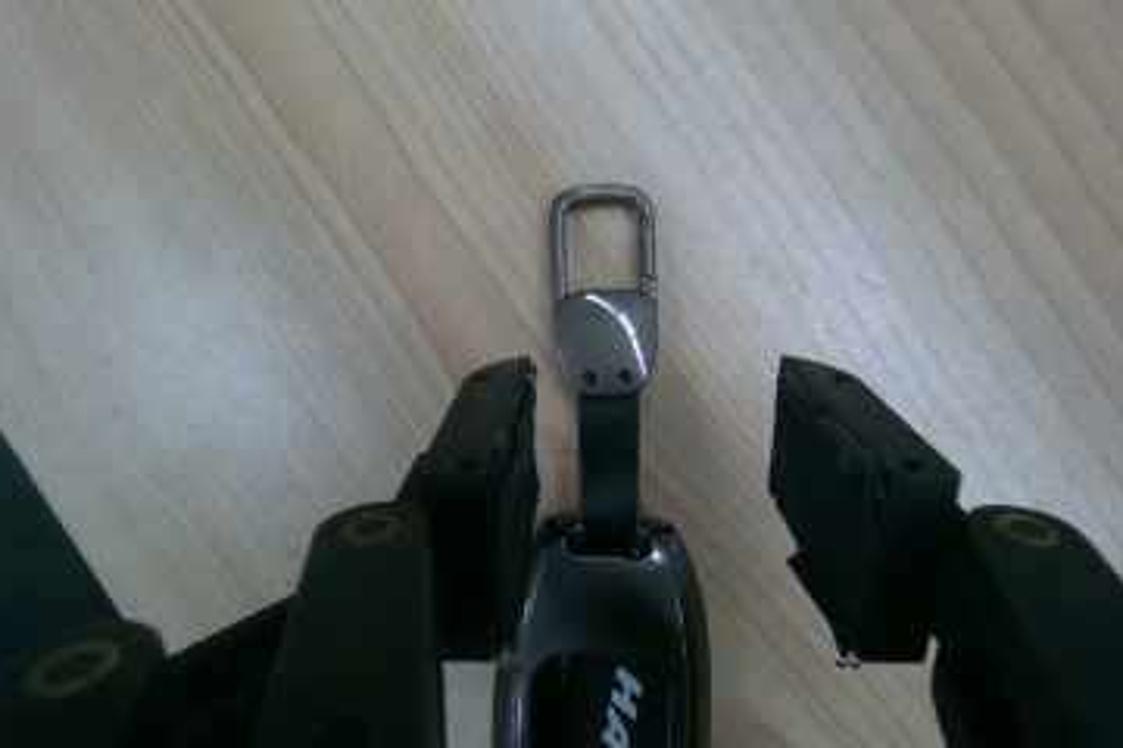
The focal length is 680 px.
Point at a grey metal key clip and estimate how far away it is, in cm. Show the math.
Pixel: (606, 319)
Edge pixels: (600, 185), (609, 393)
Apparent size = sqrt((609 - 600)^2 + (393 - 185)^2) = 208 px
True size ≈ 4.3 cm
Depth = focal length * true size / apparent size = 680 * 4.3 / 208 = 14.1 cm
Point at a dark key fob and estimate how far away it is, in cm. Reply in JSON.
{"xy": [606, 662], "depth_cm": 12.9}
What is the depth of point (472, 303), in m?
0.143
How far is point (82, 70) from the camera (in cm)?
14.4
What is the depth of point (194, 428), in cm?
14.4
